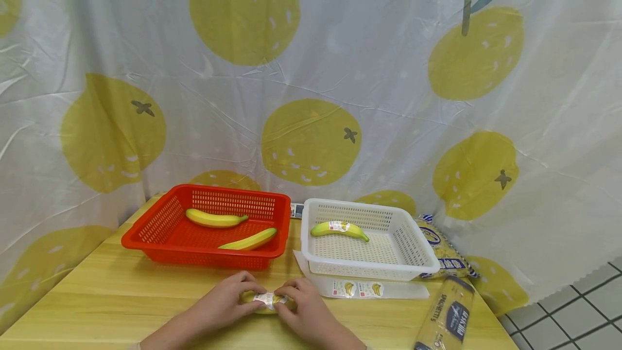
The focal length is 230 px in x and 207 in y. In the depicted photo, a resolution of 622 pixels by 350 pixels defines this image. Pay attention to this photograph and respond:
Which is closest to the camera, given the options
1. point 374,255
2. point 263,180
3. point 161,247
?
point 161,247

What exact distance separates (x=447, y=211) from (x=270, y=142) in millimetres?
669

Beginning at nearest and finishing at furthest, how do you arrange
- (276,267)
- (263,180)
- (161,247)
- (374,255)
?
(161,247) < (276,267) < (374,255) < (263,180)

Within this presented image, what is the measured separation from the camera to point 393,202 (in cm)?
87.1

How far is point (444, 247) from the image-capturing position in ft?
2.357

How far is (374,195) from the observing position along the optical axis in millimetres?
847

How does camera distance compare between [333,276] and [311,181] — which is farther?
[311,181]

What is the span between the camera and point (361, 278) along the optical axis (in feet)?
1.969

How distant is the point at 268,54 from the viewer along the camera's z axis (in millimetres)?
601

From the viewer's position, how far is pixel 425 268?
59.4 cm

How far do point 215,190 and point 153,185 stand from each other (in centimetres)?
23.6

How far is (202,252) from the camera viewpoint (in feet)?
1.765

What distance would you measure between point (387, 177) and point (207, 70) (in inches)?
25.73

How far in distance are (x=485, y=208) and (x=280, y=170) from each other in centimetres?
64.2

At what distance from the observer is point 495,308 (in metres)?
0.591

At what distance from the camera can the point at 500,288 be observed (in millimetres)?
590

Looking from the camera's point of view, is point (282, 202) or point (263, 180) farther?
point (263, 180)

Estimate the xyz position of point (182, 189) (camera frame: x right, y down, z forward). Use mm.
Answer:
(-403, 47, 683)

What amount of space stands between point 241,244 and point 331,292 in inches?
9.96

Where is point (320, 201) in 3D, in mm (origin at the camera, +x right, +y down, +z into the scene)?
(10, 95, 747)

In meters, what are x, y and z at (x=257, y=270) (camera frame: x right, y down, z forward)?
(-0.153, 0.266, 0.580)

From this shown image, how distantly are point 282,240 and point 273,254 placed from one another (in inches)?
1.83
